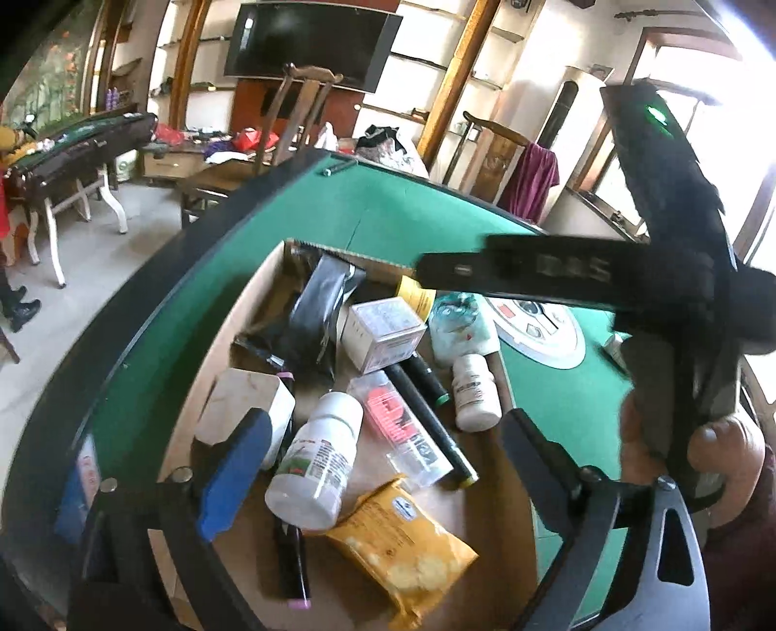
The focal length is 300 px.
> To pick up the small white bottle, how wide is it across, in cm? No need to be exact. Just the number.
3
> What is the true 3D distance from the cardboard box at pixel (227, 340) to the green label at pixel (298, 465), in cm? No need to be exact. Just the number.
10
